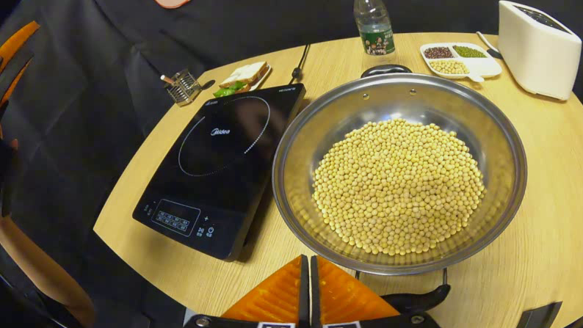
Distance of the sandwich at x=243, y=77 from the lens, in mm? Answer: The sandwich at x=243, y=77 sits about 539 mm away.
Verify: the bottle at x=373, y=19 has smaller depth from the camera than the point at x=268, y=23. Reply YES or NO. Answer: YES
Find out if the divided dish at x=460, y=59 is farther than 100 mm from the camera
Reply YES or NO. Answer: YES
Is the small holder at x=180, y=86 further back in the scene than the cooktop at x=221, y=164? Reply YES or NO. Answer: YES
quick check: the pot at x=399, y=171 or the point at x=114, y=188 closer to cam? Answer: The nearer one is the pot at x=399, y=171.
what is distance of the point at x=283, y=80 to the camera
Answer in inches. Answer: Around 21.6 in.
